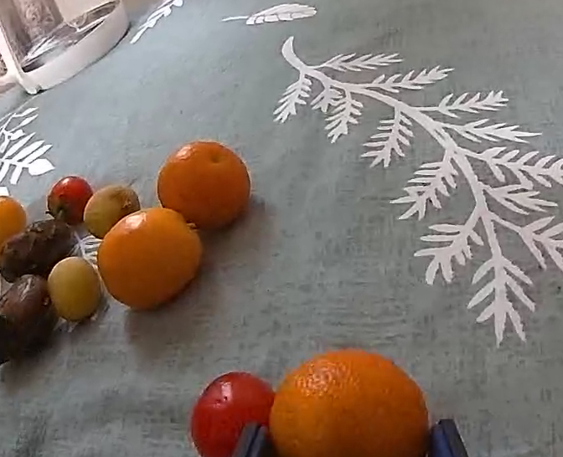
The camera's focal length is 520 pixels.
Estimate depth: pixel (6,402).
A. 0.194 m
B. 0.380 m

A

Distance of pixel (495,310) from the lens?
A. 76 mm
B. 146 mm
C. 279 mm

B

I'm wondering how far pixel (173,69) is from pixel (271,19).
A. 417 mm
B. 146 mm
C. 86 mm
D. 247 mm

C

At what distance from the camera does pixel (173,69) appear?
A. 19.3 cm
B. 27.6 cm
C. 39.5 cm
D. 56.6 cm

C

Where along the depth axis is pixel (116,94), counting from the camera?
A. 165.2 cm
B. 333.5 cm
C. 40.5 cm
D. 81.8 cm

C

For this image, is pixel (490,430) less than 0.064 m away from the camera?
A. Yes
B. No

B

